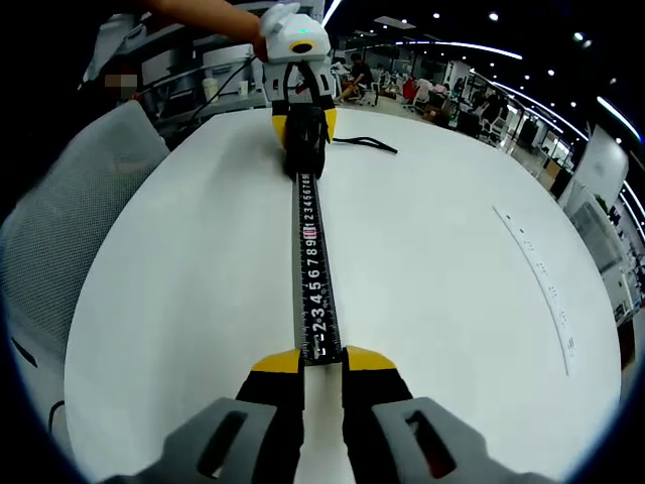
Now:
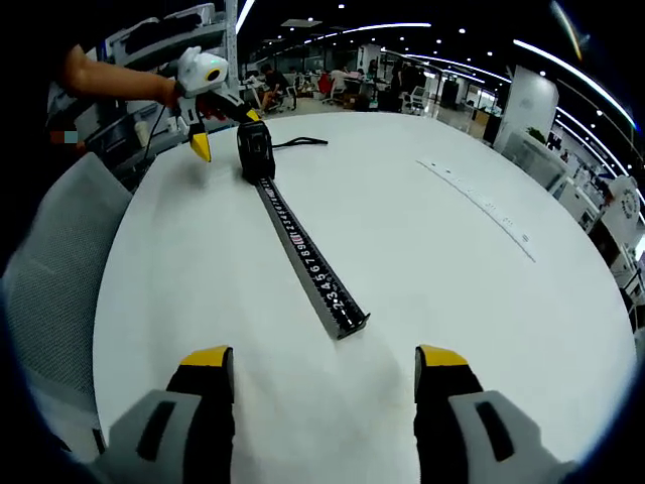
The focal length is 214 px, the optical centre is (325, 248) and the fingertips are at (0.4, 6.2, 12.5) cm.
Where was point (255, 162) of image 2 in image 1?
[300, 152]
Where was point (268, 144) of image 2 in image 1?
[320, 135]
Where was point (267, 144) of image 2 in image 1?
[319, 134]
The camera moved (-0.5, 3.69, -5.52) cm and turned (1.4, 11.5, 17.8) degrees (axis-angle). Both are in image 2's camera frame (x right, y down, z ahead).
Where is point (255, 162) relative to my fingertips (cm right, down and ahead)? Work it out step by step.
In image 1: (300, 152)
Lens distortion: too large to triangulate
Depth by eye ≈ 27.4 cm
Right of the camera ≈ -9.9 cm
Down from the camera ≈ -12.1 cm
From the fingertips = (right, down, depth) − fingertips = (-9.9, -12.1, 27.4) − (0.4, 6.2, 12.5) = (-10.3, -18.3, 14.9) cm
Between the fingers? no
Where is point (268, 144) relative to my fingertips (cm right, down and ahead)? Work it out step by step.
In image 1: (320, 135)
Lens distortion: too large to triangulate
Depth by eye ≈ 27.0 cm
Right of the camera ≈ -8.1 cm
Down from the camera ≈ -14.7 cm
From the fingertips = (right, down, depth) − fingertips = (-8.1, -14.7, 27.0) − (0.4, 6.2, 12.5) = (-8.5, -20.9, 14.5) cm
Between the fingers? no
